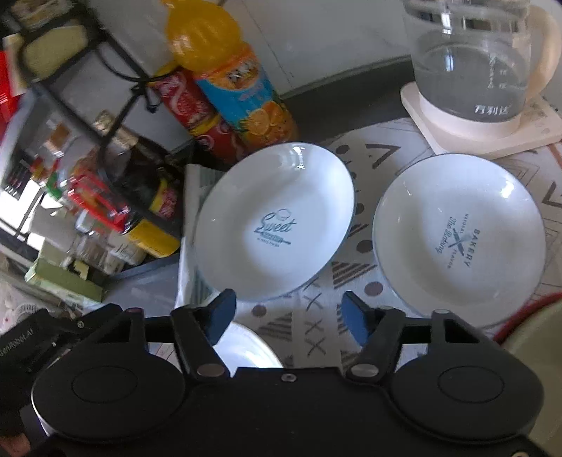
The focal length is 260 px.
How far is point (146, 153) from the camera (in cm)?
31.8
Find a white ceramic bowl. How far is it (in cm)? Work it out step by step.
Position in the image: (276, 218)
Opposite edges: (222, 289), (326, 150)
Apparent span = √((326 - 222)² + (289 - 150)²) = 174 px
Real span ≈ 19.5 cm
Distance = focal length · real span / apparent span = 260 · 19.5 / 174 = 29.1 cm
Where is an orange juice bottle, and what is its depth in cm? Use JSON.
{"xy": [207, 45], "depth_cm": 21.8}
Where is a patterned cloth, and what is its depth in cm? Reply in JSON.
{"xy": [303, 326], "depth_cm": 24.1}
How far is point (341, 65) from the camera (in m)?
0.330
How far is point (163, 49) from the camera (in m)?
0.269
